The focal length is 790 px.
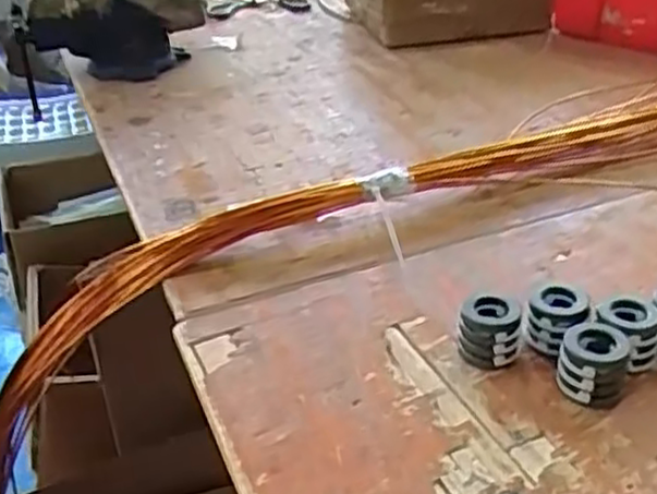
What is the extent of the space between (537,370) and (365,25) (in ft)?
3.752

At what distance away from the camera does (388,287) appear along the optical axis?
0.726 metres

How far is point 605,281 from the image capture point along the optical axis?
0.732 m

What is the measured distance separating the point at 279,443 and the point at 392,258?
0.254m

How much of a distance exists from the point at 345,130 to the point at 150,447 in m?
0.481

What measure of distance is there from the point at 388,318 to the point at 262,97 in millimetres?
648

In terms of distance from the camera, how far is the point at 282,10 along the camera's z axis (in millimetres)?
1648

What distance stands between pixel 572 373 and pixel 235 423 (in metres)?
0.250

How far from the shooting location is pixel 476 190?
883 mm

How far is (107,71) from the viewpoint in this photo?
1.323m

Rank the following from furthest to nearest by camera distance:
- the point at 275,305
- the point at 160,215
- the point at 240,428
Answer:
the point at 160,215 > the point at 275,305 > the point at 240,428

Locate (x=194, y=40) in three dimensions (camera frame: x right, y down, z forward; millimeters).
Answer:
(-244, -374, 1431)

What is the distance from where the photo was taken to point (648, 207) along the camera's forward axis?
0.830 metres

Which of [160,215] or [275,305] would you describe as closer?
[275,305]

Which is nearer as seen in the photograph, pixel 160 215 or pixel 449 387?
pixel 449 387

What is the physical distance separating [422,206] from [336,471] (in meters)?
0.391

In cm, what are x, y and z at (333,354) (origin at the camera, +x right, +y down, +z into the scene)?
(0.5, 8.8, 64.7)

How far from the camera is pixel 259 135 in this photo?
42.51 inches

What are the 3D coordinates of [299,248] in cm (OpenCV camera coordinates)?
(-3.0, 0.1, 80.4)

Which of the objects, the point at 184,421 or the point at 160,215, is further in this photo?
the point at 184,421

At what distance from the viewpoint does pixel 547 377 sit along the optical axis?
1.988 feet

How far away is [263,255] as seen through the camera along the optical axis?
0.793 m

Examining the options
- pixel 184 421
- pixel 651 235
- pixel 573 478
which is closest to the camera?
pixel 573 478
